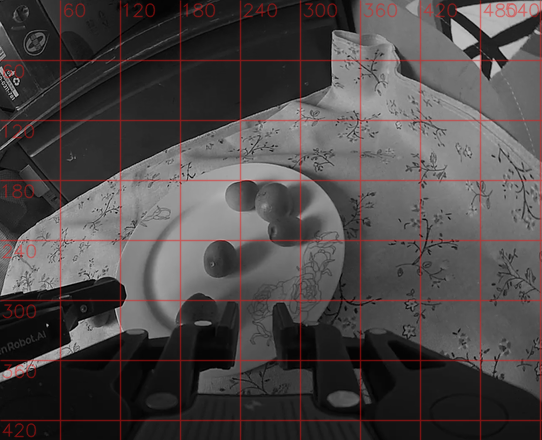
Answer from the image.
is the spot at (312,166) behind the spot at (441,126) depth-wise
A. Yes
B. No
A. Yes
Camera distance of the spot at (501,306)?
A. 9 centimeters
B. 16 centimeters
B. 16 centimeters
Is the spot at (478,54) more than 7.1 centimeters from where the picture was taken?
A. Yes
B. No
A. Yes
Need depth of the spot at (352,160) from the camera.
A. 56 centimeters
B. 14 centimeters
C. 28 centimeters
C. 28 centimeters
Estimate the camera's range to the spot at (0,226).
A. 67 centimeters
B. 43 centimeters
B. 43 centimeters
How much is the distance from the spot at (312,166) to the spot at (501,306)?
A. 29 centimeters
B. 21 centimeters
B. 21 centimeters
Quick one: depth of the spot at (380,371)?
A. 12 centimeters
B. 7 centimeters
B. 7 centimeters
